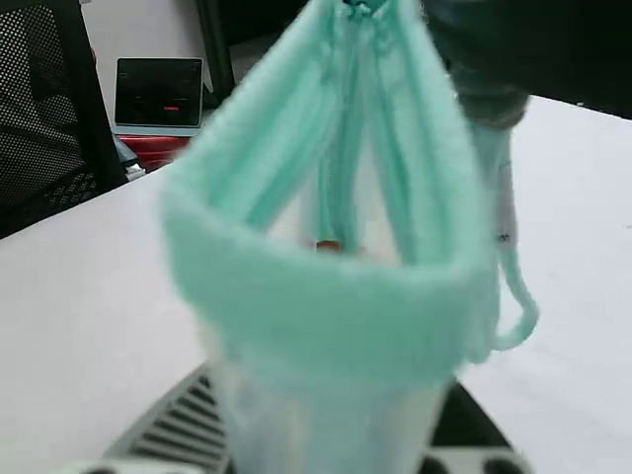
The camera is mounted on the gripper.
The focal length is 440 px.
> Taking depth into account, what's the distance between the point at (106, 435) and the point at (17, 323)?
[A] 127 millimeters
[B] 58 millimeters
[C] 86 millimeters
[A] 127 millimeters
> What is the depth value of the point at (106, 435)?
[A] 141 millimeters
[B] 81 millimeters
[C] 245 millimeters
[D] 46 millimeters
[C] 245 millimeters
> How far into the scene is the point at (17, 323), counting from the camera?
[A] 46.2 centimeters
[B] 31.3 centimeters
[B] 31.3 centimeters
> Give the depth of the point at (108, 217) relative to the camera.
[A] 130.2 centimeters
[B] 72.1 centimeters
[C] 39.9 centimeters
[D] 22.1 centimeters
[C] 39.9 centimeters
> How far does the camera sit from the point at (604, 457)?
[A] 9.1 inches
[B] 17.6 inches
[A] 9.1 inches
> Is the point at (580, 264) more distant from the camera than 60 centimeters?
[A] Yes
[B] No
[B] No
